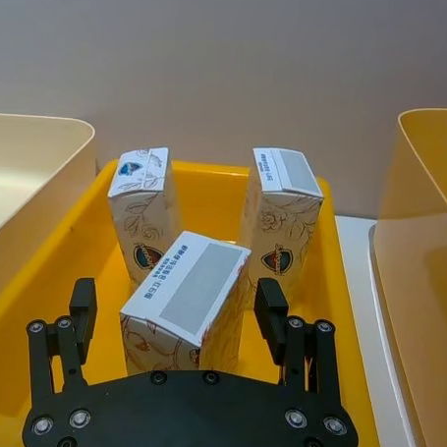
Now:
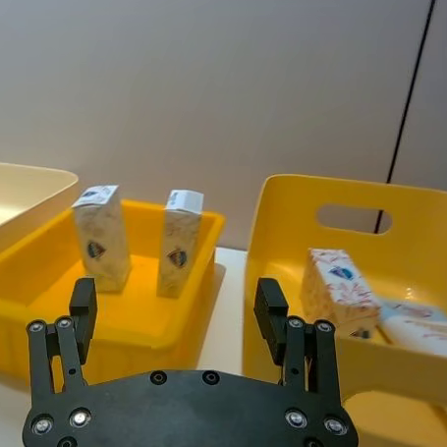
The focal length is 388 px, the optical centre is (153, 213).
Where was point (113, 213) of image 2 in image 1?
[170, 199]
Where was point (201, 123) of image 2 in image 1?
[279, 35]
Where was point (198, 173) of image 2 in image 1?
[270, 112]
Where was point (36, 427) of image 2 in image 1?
on the gripper
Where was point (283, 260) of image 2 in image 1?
hidden
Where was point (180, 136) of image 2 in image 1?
[244, 57]
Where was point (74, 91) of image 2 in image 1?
out of view
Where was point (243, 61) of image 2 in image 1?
out of view
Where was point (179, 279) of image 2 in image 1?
hidden
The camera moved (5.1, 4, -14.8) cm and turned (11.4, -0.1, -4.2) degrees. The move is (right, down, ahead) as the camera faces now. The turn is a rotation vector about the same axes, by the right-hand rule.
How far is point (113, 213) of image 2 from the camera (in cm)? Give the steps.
Match in image 1: (170, 199)
Lens distortion: small
Corrected for the turn = (170, 199) rotated by (-11.4, 0.1, 4.2) degrees = (169, 278)
Disparity in y = 278 - 213 = 65 px
Pixels from centre = 278 - 213 = 65 px
Depth = (focal length × move down - pixels from centre × move ahead) / disparity = (388 × 4 - 65 × (-14.8)) / 65 = (1552 - (-962)) / 65 = 2514 / 65 = 38.7 cm
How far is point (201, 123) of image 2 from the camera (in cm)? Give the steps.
Match in image 1: (279, 35)
Lens distortion: small
Corrected for the turn = (279, 35) rotated by (-11.4, 0.1, 4.2) degrees = (281, 130)
Disparity in x = 281 - 201 = 80 px
Pixels from centre = 281 - 153 = 128 px
Depth = (focal length × move right - pixels from centre × move ahead) / disparity = (388 × 5.1 - 128 × (-14.8)) / 80 = (1978.8 - (-1894.4)) / 80 = 3873.2 / 80 = 48.4 cm
